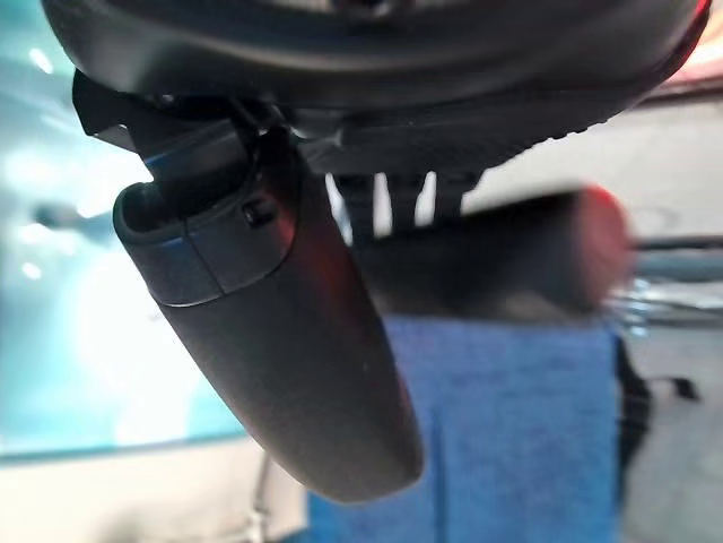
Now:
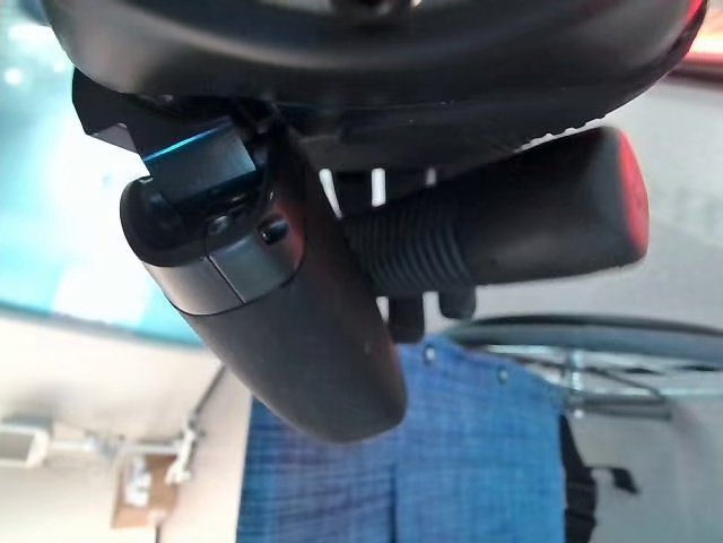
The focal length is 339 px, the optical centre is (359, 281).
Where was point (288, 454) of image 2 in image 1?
hidden
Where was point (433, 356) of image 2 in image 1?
hidden
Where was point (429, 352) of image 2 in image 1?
hidden
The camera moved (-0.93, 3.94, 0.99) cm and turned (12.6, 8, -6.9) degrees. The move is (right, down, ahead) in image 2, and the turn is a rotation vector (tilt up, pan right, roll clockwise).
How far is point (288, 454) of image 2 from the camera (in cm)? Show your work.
In image 1: hidden, so can't triangulate
Depth by eye ~ 19.0 cm
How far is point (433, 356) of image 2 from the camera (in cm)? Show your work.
In image 1: hidden, so can't triangulate
Depth by eye ~ 29.9 cm
